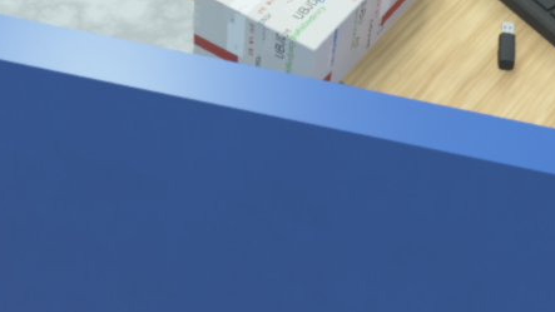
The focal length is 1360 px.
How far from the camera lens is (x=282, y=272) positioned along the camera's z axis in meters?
0.499

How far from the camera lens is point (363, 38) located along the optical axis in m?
0.897

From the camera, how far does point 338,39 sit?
85.6 cm

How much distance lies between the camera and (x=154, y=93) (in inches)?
17.42

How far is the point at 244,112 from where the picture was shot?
0.439m

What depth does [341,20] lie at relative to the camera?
847 millimetres
